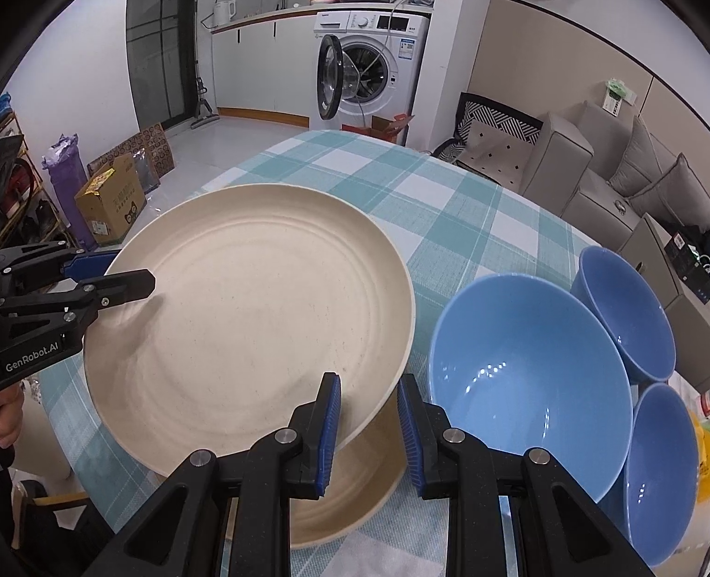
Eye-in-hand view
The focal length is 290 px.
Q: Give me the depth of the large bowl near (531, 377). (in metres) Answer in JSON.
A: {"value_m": 0.199}
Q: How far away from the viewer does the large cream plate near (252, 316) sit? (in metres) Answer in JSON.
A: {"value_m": 0.162}
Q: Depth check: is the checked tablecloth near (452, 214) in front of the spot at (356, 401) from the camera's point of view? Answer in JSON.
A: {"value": false}
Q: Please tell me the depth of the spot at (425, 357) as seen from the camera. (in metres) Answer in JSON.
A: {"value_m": 0.233}
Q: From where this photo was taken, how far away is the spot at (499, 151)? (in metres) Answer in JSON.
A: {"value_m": 1.531}
